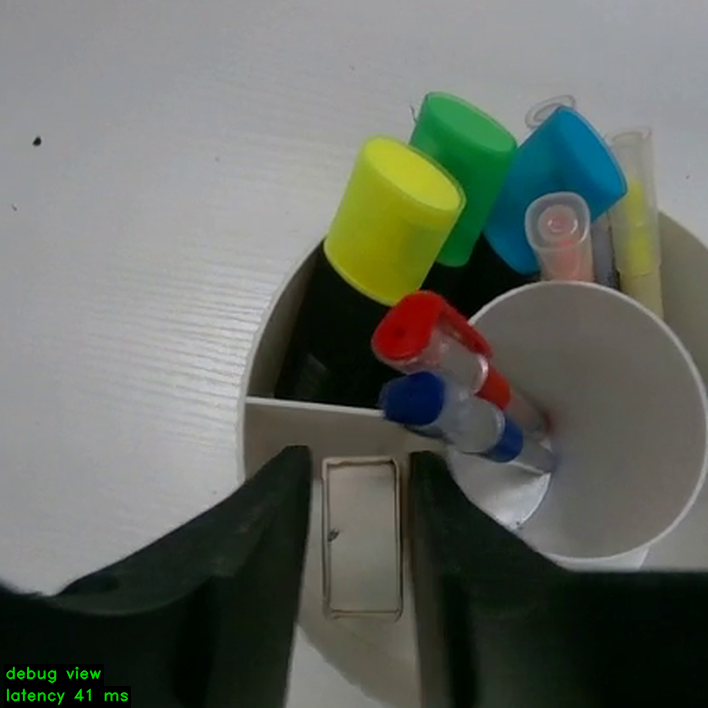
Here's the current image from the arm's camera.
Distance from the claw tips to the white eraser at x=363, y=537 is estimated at 27 mm.
